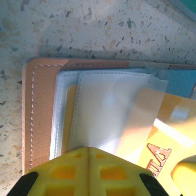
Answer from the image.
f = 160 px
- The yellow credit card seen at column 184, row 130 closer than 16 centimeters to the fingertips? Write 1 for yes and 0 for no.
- 1
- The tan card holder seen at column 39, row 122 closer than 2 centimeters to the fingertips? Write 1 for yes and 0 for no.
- 0
